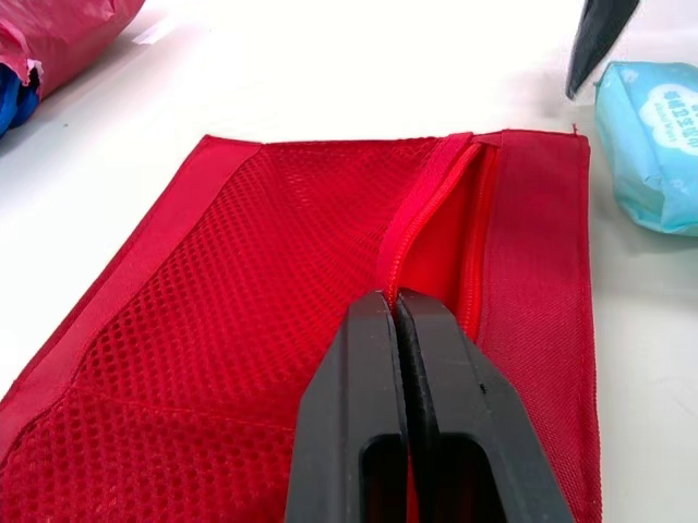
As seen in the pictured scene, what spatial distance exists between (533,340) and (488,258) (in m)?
0.027

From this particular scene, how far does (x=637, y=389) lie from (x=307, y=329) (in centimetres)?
8.8

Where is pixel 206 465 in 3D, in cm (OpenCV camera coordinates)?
(-3.7, 5.1, 10.6)

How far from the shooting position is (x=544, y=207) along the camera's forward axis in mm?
140

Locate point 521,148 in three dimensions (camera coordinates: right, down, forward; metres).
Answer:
(0.061, -0.042, 0.155)

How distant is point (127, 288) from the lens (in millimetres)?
151

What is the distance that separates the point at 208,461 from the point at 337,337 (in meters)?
0.059

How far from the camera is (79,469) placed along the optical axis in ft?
0.358

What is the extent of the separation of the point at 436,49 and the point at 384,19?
82 millimetres

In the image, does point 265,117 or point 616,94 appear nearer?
point 616,94

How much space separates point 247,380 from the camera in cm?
11.7

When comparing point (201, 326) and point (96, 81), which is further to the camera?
point (96, 81)

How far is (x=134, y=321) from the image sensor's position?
0.138 metres

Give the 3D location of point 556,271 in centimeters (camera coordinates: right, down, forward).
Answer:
(6.0, 0.2, 12.6)

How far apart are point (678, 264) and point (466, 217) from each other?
0.067 m

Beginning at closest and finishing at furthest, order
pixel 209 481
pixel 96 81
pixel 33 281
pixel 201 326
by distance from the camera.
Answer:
pixel 209 481, pixel 201 326, pixel 33 281, pixel 96 81

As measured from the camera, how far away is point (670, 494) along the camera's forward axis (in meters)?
0.091

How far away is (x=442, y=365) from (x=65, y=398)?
0.114 meters

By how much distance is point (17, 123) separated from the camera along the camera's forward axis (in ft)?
0.920

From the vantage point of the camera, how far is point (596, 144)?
0.581 ft

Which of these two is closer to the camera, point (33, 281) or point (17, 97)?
point (33, 281)

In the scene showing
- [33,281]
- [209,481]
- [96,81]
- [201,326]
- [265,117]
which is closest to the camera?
[209,481]

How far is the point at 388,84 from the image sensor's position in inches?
9.79
